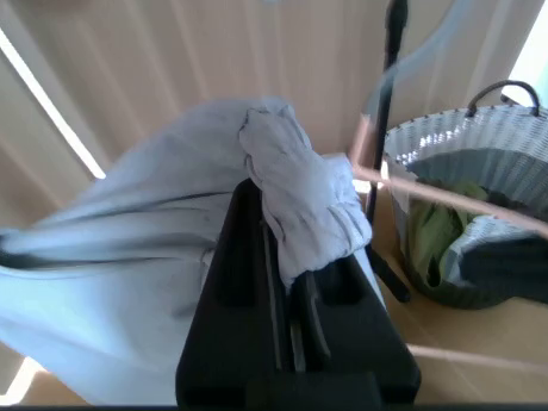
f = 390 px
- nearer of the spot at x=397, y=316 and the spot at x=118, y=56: the spot at x=118, y=56
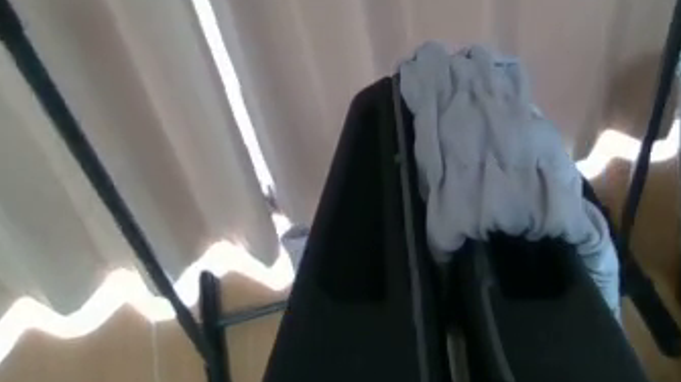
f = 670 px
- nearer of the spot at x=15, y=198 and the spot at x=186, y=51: the spot at x=186, y=51
